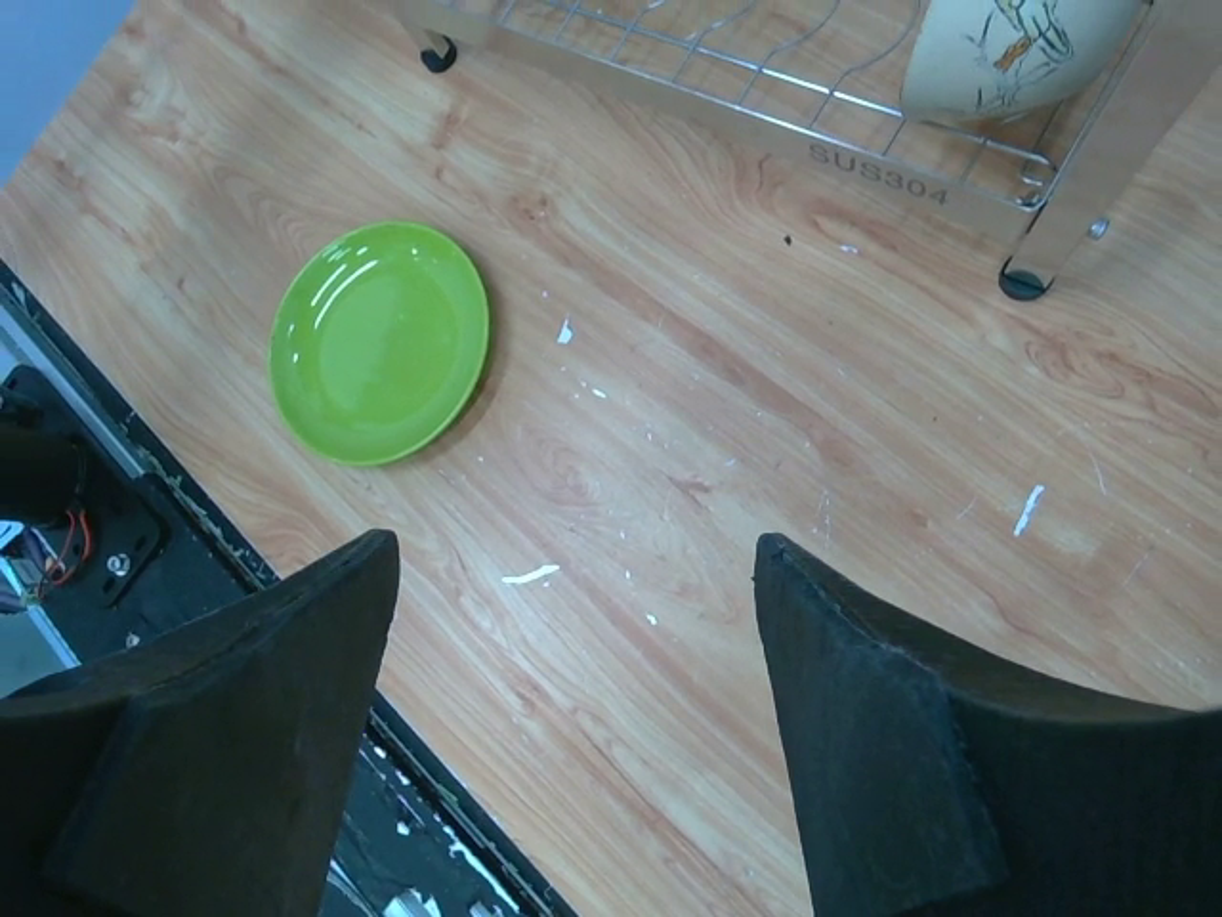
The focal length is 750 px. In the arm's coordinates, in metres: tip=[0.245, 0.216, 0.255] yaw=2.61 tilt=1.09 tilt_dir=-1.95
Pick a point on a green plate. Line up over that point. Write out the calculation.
Green plate: pixel (379, 335)
Going straight down, the gripper lands at: (727, 585)
Error right in the picture: about -0.207 m
Error up in the picture: about 0.152 m
Picture right, in the arm's axes = (cos(yaw), sin(yaw)) = (cos(2.61), sin(2.61)) = (-0.862, 0.507)
Picture up, in the arm's axes = (-sin(yaw), cos(yaw)) = (-0.507, -0.862)
Move = error right * picture right + error up * picture up = -0.207 * (-0.862, 0.507) + 0.152 * (-0.507, -0.862) = (0.101, -0.236) m
Target = tip + move = (0.245, 0.216) + (0.101, -0.236) = (0.346, -0.020) m
Distance to move = sqrt(0.101^2 + (-0.236)^2) = 0.257 m
Lined up before the move (within 0.02 m)? 0.257 >= 0.02, so no
